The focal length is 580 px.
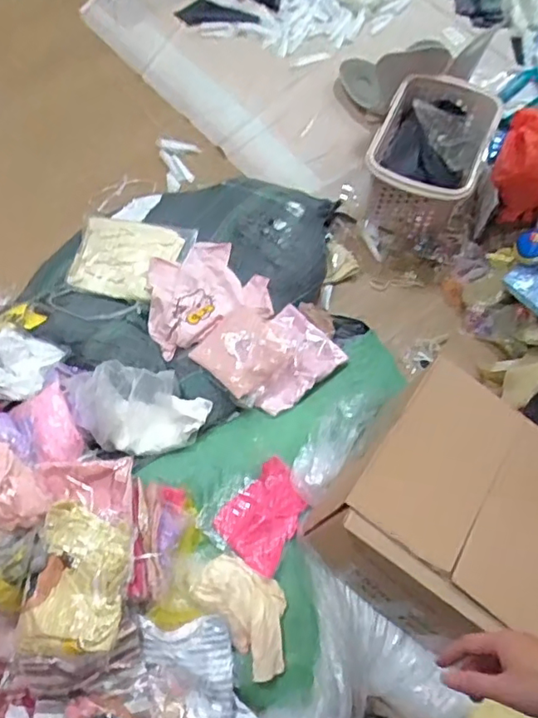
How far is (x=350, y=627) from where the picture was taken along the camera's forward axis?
1.219m

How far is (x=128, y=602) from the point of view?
1176mm

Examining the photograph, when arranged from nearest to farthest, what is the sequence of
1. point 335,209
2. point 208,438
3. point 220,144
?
1. point 208,438
2. point 335,209
3. point 220,144

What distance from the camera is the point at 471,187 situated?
1.894m

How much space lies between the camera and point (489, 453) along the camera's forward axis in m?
1.386

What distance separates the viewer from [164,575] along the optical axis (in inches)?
46.03

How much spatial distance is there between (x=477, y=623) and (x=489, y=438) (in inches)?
19.83

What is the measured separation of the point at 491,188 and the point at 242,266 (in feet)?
2.773

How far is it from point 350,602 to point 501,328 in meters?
1.015

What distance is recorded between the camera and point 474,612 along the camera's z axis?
0.992 meters

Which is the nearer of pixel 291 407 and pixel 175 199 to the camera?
pixel 291 407

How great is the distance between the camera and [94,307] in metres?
1.578

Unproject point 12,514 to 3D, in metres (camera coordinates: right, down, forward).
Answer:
(-0.523, 0.316, 1.134)

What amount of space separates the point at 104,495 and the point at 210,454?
0.285 metres

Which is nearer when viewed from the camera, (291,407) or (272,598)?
(272,598)

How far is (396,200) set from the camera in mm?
1957

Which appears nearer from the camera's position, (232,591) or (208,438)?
(232,591)

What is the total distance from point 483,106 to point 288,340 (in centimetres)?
140.5

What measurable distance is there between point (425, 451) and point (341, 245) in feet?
2.693

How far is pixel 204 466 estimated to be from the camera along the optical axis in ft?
4.429

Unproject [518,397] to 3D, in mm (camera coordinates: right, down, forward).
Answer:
(754, 120, 1788)

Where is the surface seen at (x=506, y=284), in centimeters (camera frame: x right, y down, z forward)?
(71.8, -22.1, 182.6)

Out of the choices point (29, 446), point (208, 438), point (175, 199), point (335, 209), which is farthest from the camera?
point (335, 209)
